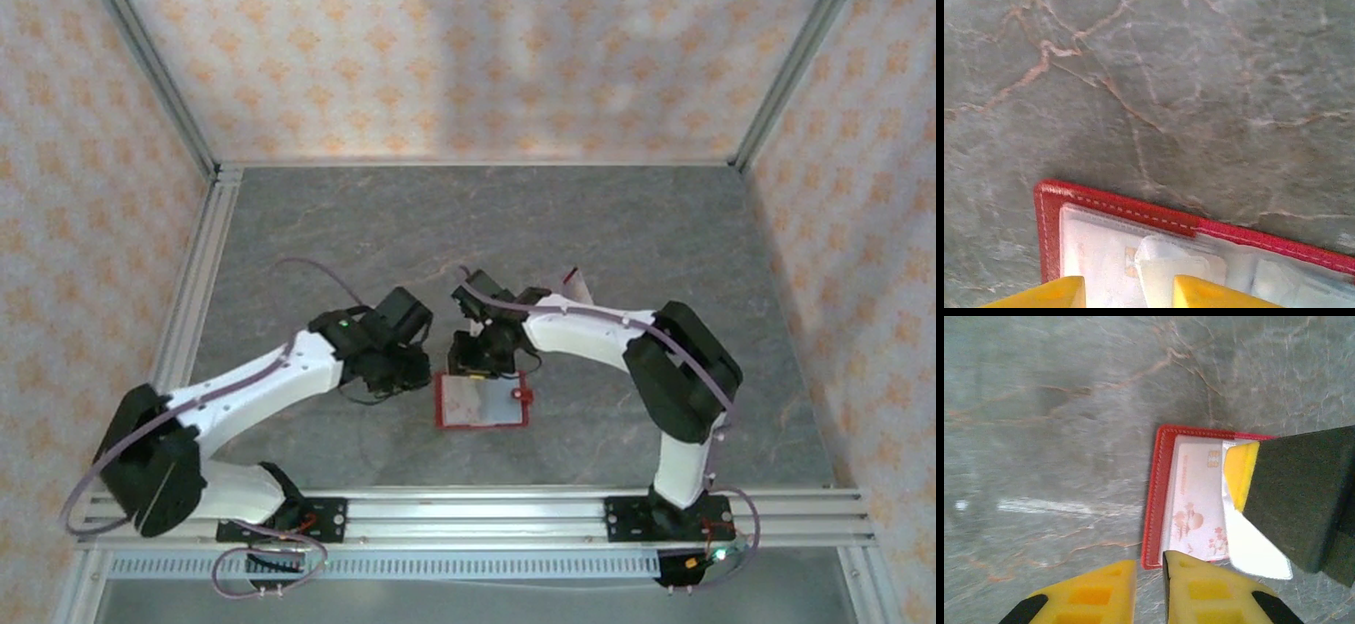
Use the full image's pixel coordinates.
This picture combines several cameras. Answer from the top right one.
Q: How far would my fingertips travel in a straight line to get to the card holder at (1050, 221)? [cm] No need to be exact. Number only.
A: 5
